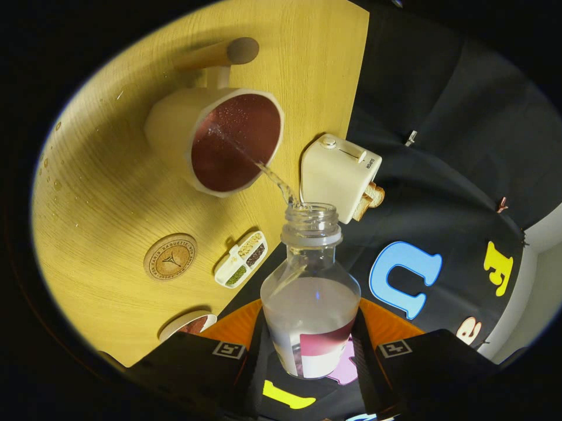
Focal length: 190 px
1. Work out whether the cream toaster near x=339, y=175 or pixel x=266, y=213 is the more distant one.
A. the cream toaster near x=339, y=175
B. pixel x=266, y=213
B. pixel x=266, y=213
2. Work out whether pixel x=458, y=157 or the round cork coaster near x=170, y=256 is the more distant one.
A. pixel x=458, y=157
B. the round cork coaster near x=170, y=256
A. pixel x=458, y=157
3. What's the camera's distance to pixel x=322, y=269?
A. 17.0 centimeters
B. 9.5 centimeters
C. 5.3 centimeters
B. 9.5 centimeters
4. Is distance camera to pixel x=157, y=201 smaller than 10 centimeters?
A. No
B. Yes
A. No
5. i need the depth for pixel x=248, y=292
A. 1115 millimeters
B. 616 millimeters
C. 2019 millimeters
B. 616 millimeters
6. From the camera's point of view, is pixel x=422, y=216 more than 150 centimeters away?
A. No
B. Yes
A. No
